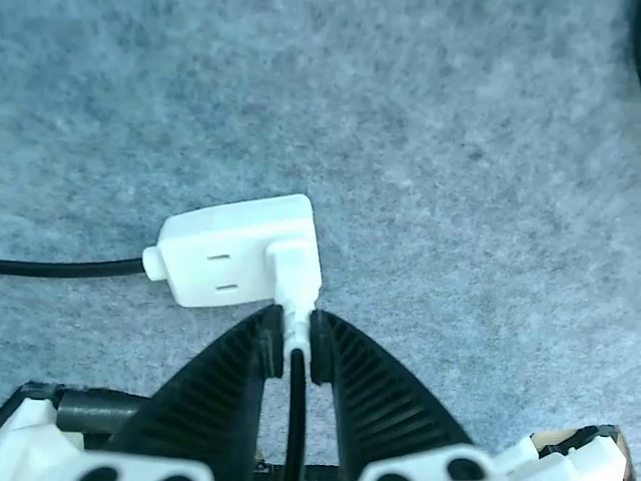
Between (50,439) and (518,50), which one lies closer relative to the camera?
(518,50)

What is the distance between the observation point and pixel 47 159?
139mm

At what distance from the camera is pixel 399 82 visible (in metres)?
0.140

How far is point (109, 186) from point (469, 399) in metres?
0.189

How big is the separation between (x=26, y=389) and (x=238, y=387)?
0.145m

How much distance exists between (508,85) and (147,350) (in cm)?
16.6

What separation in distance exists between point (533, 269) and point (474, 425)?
100 millimetres

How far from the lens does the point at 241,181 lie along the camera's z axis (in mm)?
151

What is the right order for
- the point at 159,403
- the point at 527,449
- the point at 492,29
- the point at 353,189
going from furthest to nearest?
1. the point at 527,449
2. the point at 353,189
3. the point at 492,29
4. the point at 159,403

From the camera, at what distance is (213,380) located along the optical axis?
0.097m

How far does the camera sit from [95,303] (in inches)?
6.69

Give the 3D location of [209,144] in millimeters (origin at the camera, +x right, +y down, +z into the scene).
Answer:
(-38, -30, 143)

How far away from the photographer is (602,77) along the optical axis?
147 millimetres

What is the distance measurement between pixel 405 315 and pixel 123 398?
0.408ft

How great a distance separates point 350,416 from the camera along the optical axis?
0.092 m

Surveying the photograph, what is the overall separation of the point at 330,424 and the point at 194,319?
0.303ft

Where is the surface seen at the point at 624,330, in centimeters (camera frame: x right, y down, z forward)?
(13.9, 4.2, 21.4)

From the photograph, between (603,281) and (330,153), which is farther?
(603,281)

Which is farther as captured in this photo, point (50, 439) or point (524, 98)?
point (50, 439)

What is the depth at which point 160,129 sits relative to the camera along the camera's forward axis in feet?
0.456

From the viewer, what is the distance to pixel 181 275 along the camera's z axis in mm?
149

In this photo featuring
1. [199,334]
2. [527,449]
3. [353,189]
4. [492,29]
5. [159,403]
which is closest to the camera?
[159,403]

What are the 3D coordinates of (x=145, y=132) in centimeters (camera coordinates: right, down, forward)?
(-5.7, -3.3, 13.9)
